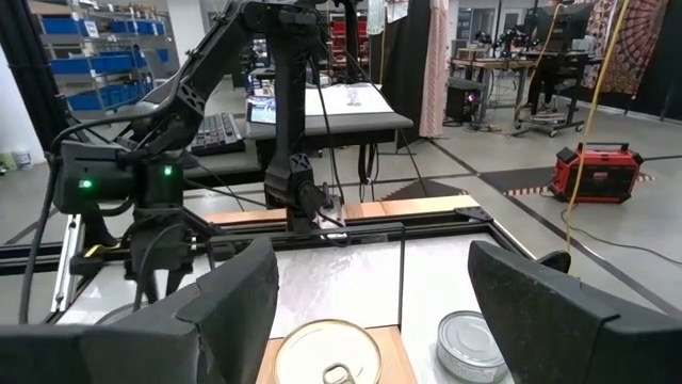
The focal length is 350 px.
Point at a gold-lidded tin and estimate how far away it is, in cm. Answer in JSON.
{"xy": [327, 345], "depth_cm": 28.4}
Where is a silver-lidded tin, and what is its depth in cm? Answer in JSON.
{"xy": [470, 355], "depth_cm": 38.8}
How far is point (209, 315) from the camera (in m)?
0.062
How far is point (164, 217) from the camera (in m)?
0.408
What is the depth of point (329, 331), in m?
0.296
